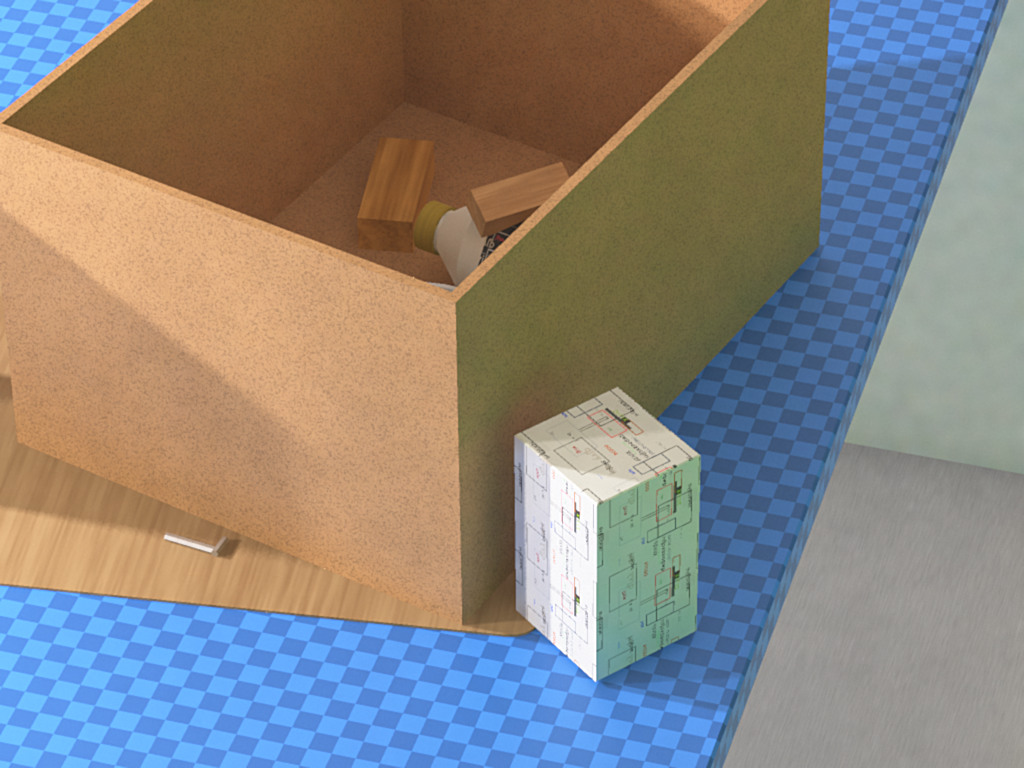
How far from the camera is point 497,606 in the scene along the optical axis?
7.674 ft

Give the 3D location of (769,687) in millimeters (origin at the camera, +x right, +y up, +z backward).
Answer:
(200, -236, -3353)

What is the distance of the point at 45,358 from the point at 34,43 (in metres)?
0.429

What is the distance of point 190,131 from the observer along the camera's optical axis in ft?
8.176

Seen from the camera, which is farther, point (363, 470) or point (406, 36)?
point (406, 36)

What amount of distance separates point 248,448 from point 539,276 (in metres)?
0.198

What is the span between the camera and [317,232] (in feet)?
8.533

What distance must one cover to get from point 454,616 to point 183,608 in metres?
0.148

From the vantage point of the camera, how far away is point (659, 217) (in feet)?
7.789

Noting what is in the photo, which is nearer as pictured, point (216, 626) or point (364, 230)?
point (216, 626)

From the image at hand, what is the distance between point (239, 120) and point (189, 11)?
10.9cm

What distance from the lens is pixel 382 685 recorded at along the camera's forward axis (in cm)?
229.3

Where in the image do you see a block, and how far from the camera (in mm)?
(395, 194), 2592 mm

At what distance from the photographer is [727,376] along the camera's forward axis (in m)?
2.496

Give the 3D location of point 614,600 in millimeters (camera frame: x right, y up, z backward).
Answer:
(54, -114, -2264)

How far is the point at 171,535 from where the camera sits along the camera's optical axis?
2.381 m

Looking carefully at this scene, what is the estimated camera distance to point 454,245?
8.227 feet
